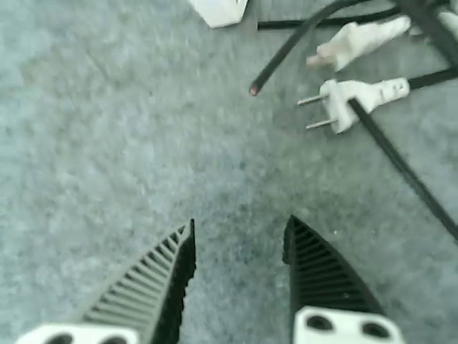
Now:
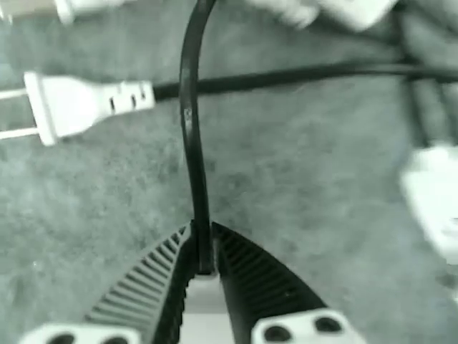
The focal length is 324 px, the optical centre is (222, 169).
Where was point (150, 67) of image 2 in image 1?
[403, 68]
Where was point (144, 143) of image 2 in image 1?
[404, 123]
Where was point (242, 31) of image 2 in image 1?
out of view
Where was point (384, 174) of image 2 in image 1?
out of view
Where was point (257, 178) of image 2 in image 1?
out of view
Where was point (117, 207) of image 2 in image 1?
[387, 179]
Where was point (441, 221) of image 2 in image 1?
out of view
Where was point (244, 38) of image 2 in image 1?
out of view
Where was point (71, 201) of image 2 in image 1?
[352, 178]
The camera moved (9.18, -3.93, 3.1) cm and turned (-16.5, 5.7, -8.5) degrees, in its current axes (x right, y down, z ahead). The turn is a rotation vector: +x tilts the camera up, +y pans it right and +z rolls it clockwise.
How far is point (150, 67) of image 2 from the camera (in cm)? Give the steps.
Same point in image 1: (403, 68)
Lens distortion: small
With the camera's turn undone = (403, 68) rotated by (16.5, -5.7, 8.5) degrees = (403, -8)
Parallax in x = 403 - 150 = 253 px
Pixels from centre = 403 - 222 = 181 px
Depth = (focal length * move right - pixels from centre * move ahead) / parallax = (324 * 9.18 - 181 * 3.1) / 253 = (2974.32 - 561.1) / 253 = 2413.22 / 253 = 9.5 cm
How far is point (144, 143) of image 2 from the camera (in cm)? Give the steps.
Same point in image 1: (404, 123)
Lens distortion: small
With the camera's turn undone = (404, 123) rotated by (16.5, -5.7, 8.5) degrees = (387, 53)
Parallax in x = 387 - 144 = 243 px
Pixels from centre = 387 - 222 = 165 px
Depth = (focal length * move right - pixels from centre * move ahead) / parallax = (324 * 9.18 - 165 * 3.1) / 243 = (2974.32 - 511.5) / 243 = 2462.82 / 243 = 10.1 cm
